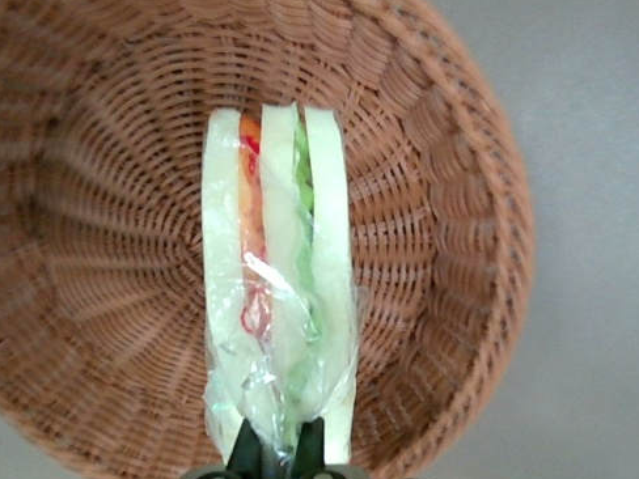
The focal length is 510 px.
> Which is closer: the sandwich at <278, 293>, the basket at <81, 268>?
The sandwich is nearer.
> Which is closer: the spot at pixel <457, 308>, the spot at pixel <284, 351>?
The spot at pixel <284, 351> is nearer.
> Which is closer: the spot at pixel <314, 446>, the spot at pixel <453, 176>?
The spot at pixel <314, 446> is nearer.
> Which is closer: the spot at pixel <121, 199>, the spot at pixel <208, 414>?
The spot at pixel <208, 414> is nearer.
> Range to the spot at pixel <637, 110>? No need to be exact.
Around 25 centimeters.
> What's the 3D distance the basket at <81, 268> to the spot at pixel <453, 176>? No need to be exact.
Close to 20 centimeters.
